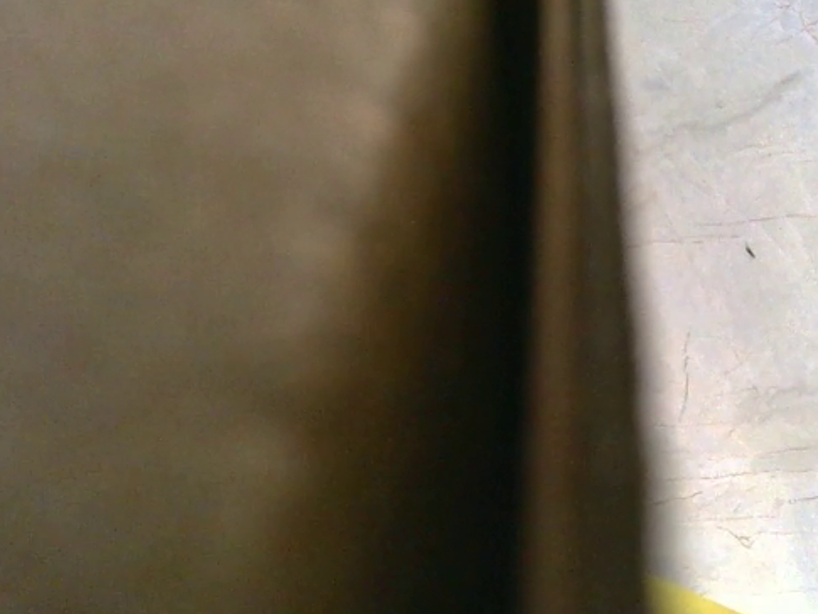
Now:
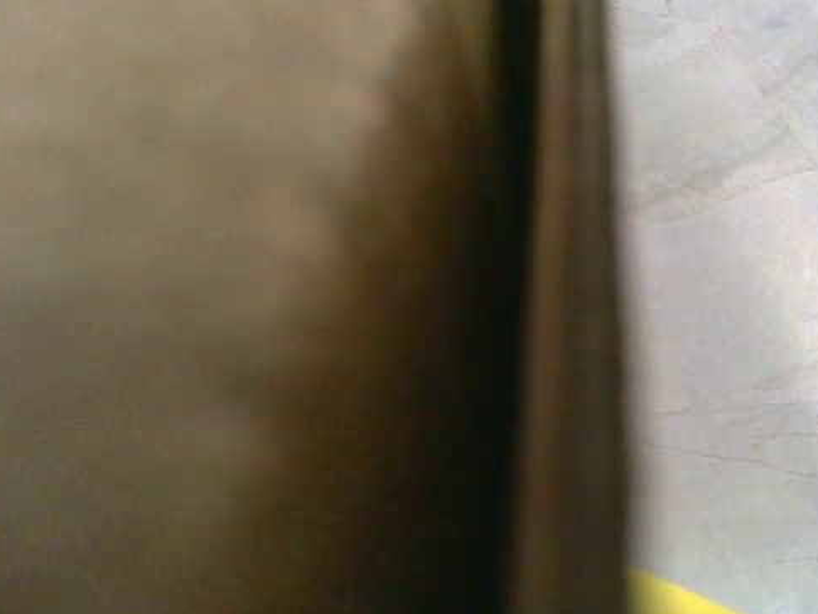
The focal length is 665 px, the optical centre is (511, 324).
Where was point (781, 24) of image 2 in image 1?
[661, 87]
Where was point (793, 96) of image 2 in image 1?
[664, 164]
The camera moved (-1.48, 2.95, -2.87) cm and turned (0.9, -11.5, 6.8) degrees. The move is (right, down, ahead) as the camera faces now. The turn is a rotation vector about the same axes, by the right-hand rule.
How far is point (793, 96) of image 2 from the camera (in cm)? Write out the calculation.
Match in image 1: (664, 164)
Lens distortion: small
Without the rotation = (664, 164) rotated by (-0.9, 11.5, -6.8) degrees = (791, 138)
Parallax in y = 138 - 96 = 42 px
Pixels from centre = 138 - 324 = -186 px
Depth = (focal length * move down - pixels from centre * move ahead) / parallax = (665 * 2.95 - (-186) * (-2.87)) / 42 = (1961.75 - 533.82) / 42 = 1427.93 / 42 = 34.0 cm
